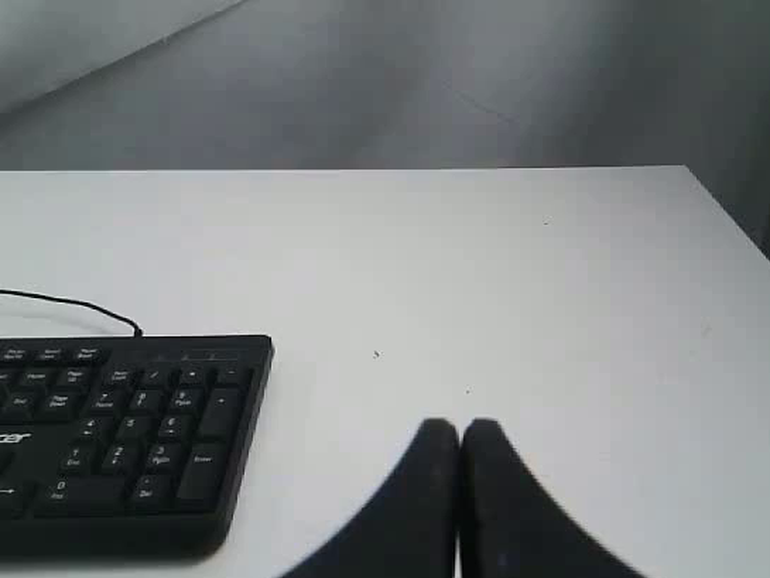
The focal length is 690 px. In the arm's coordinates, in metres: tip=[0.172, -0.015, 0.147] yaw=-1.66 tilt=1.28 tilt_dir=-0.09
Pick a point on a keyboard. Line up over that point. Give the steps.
Keyboard: pixel (129, 431)
Spot straight below the gripper: below the image
Error right in the image ~ -0.153 m
Error up in the image ~ 0.161 m
Image right, in the arm's axes = (cos(yaw), sin(yaw)) = (cos(-1.66), sin(-1.66)) = (-0.089, -0.996)
Image up, in the arm's axes = (-sin(yaw), cos(yaw)) = (0.996, -0.089)
Move = error right * image right + error up * image up = -0.153 * (-0.089, -0.996) + 0.161 * (0.996, -0.089) = (0.174, 0.138) m
Target = tip + move = (0.172, -0.015) + (0.174, 0.138) = (0.346, 0.123) m
Length of the move = sqrt(0.174**2 + 0.138**2) = 0.222 m
Lined up to begin with (within 0.02 m)? 0.222 >= 0.02, so no
